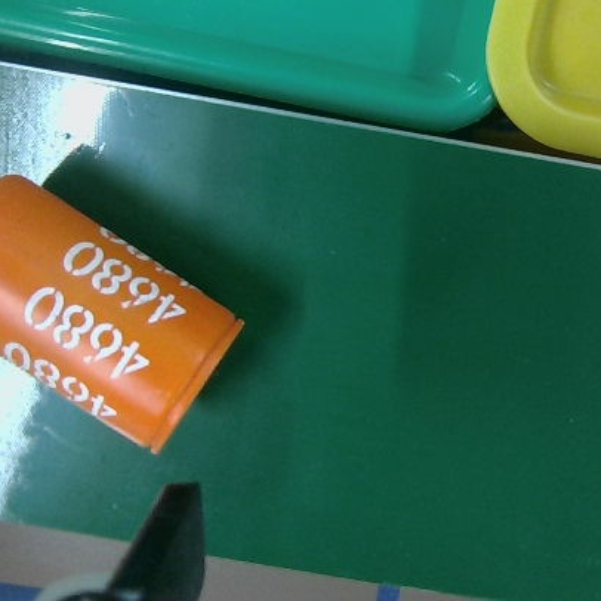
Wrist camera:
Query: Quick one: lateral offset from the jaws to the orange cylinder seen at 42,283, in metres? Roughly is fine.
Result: left 0.10 metres
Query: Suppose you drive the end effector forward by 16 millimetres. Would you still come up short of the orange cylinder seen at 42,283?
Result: yes
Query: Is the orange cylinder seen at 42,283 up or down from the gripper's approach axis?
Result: up
